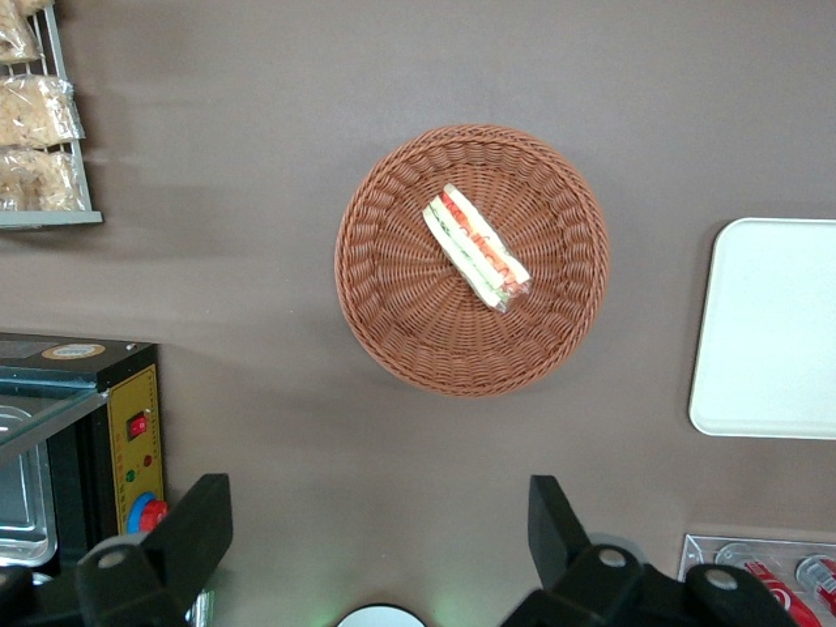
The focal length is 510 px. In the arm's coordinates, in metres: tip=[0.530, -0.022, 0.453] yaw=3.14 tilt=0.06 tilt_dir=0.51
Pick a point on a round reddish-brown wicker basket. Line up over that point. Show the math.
Round reddish-brown wicker basket: pixel (391, 286)
Going straight down, the gripper lands at: (427, 293)
Error right in the image ≈ -0.042 m
Error up in the image ≈ 0.008 m
Image right, in the arm's axes = (cos(yaw), sin(yaw)) = (cos(3.14), sin(3.14)) = (-1.000, 0.002)
Image up, in the arm's axes = (-sin(yaw), cos(yaw)) = (-0.002, -1.000)
Move = error right × image right + error up × image up = -0.042 × (-1.000, 0.002) + 0.008 × (-0.002, -1.000) = (0.042, -0.008) m
Goal = tip + move = (0.530, -0.022) + (0.042, -0.008) = (0.572, -0.030) m
Distance to move = √(0.042² + (-0.008)²) = 0.043 m
Lined up before moving (within 0.02 m)? 0.043 ≥ 0.02, so no
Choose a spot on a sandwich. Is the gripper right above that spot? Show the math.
Sandwich: pixel (478, 244)
Going straight down, the gripper lands at: (427, 293)
Error right in the image ≈ 0.054 m
Error up in the image ≈ 0.059 m
Image right, in the arm's axes = (cos(yaw), sin(yaw)) = (cos(3.14), sin(3.14)) = (-1.000, 0.002)
Image up, in the arm's axes = (-sin(yaw), cos(yaw)) = (-0.002, -1.000)
Move = error right × image right + error up × image up = 0.054 × (-1.000, 0.002) + 0.059 × (-0.002, -1.000) = (-0.054, -0.059) m
Goal = tip + move = (0.530, -0.022) + (-0.054, -0.059) = (0.476, -0.081) m
Distance to move = √((-0.054)² + (-0.059)²) = 0.080 m
Lined up (within 0.02 m)? 0.080 ≥ 0.02, so no
